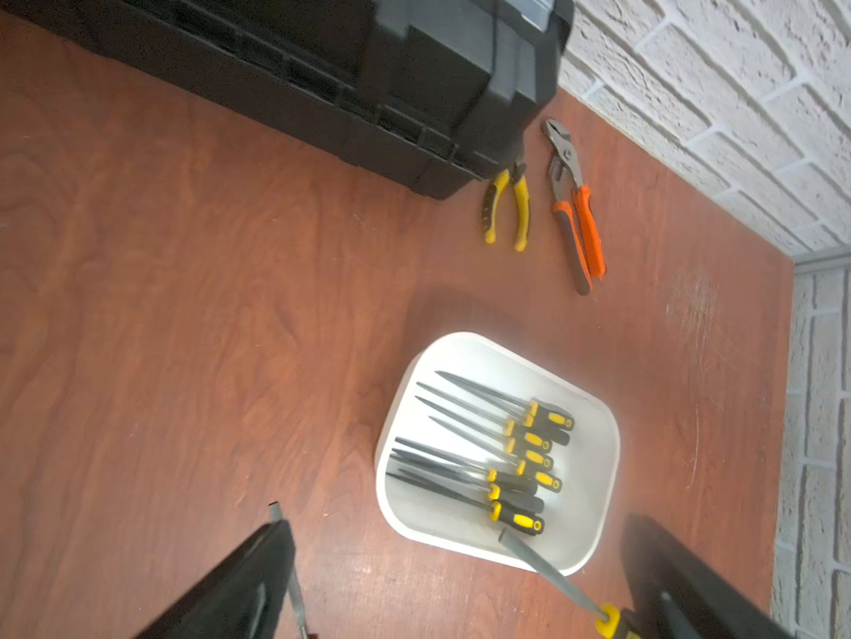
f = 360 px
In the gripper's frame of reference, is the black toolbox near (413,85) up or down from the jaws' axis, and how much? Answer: up by 11.5 centimeters
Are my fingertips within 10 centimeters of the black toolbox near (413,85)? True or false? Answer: false
